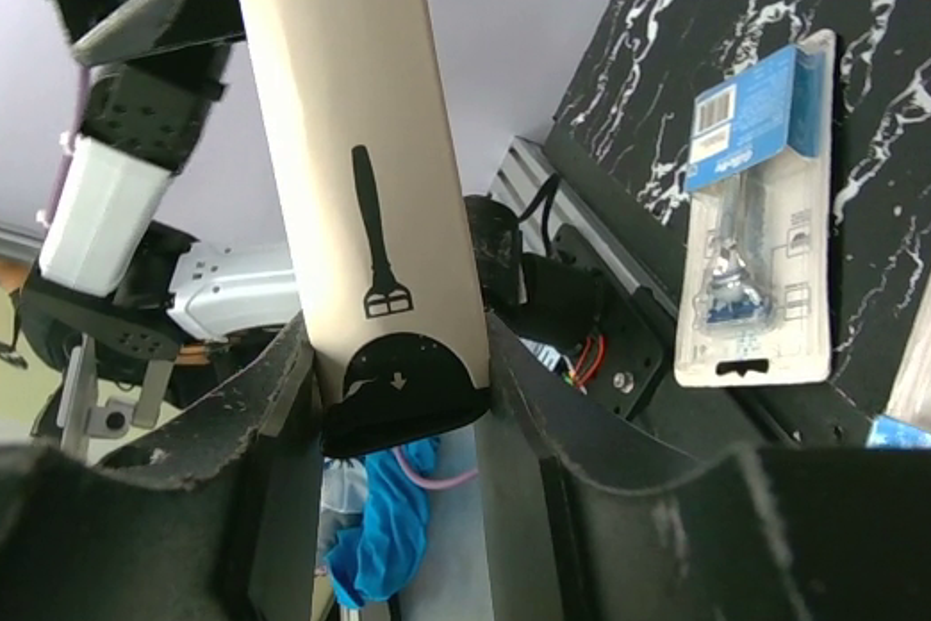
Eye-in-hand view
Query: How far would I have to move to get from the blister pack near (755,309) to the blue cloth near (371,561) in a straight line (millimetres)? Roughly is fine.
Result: Around 465 millimeters, point to point.
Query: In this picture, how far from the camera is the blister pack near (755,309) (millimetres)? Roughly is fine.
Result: Somewhere near 369 millimeters.
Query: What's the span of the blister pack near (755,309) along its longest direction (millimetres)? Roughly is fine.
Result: Probably 187 millimeters.
